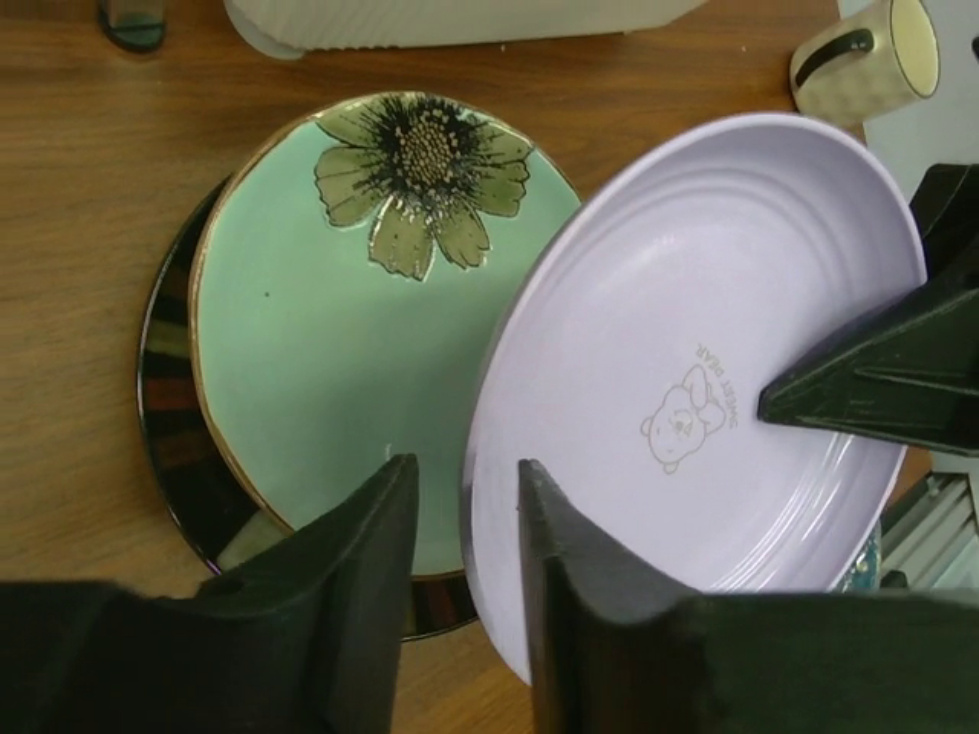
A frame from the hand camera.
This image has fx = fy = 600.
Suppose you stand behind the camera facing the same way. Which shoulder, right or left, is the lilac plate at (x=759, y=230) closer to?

right

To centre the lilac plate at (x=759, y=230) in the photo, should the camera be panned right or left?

right

